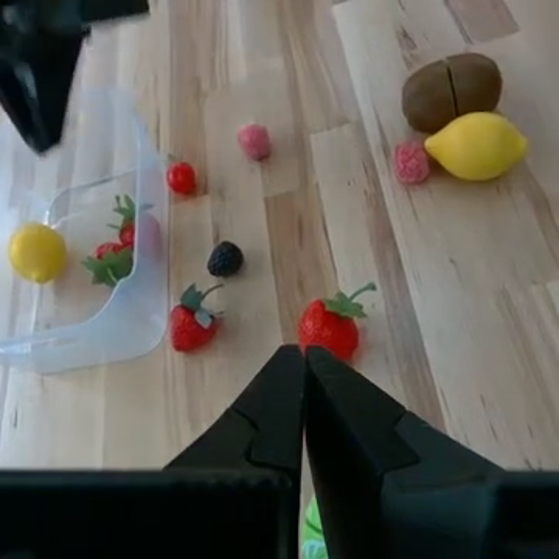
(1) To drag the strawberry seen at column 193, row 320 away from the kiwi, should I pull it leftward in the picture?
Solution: Yes
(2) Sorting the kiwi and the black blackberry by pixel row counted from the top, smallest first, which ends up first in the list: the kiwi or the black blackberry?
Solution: The kiwi
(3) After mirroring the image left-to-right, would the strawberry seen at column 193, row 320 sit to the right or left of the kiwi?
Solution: Right
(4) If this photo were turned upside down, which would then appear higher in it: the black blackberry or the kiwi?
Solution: The black blackberry
